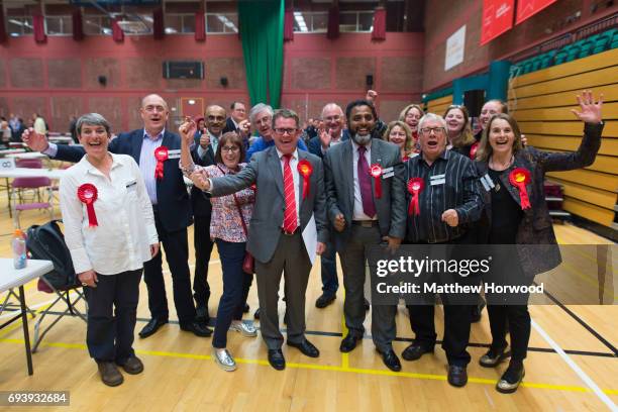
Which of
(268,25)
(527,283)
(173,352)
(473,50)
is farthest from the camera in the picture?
(268,25)

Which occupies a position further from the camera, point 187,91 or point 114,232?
point 187,91

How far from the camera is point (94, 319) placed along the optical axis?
2336 mm

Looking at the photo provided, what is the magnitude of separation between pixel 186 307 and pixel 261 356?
2.41 ft

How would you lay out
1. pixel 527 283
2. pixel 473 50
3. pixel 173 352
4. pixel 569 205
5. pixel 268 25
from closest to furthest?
pixel 527 283, pixel 173 352, pixel 569 205, pixel 473 50, pixel 268 25

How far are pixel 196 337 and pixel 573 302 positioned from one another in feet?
11.4

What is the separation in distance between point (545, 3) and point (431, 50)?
7276 millimetres

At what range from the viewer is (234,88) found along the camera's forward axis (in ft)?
50.2

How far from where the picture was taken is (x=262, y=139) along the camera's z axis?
3273 millimetres

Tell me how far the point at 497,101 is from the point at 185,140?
2532 millimetres

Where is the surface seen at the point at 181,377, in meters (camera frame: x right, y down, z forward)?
(-0.84, 1.12, 2.53)

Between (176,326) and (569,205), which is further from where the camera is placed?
(569,205)

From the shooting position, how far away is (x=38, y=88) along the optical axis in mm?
15859

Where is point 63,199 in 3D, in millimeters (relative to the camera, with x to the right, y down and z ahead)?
(-1389, -37, 2174)

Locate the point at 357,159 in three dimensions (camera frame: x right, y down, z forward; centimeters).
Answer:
(33, -31, 257)

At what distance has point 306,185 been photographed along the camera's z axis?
2.46m

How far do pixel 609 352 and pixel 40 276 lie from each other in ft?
13.2

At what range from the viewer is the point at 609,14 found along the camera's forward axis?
5.38m

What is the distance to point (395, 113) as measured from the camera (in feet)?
49.3

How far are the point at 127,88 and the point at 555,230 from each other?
615 inches

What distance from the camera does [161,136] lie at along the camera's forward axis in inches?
111

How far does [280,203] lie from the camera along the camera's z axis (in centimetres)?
246

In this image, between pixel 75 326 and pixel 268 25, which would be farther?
pixel 268 25
